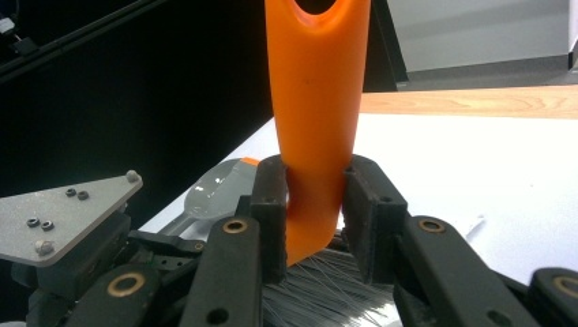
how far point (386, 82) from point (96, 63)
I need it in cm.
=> ~133.0 cm
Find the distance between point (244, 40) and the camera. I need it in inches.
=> The camera is 35.9 in from point (244, 40).
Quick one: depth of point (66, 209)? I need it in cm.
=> Roughly 15.7 cm.
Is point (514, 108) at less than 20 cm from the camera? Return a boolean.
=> false
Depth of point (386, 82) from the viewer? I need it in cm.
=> It's about 158.3 cm away.
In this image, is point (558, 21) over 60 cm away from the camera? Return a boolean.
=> true
